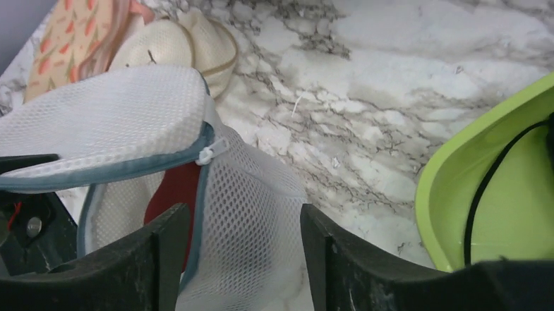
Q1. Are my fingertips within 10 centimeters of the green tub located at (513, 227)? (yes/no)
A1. no

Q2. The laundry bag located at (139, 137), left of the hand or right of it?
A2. left

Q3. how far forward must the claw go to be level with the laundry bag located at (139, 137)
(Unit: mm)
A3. 24 millimeters

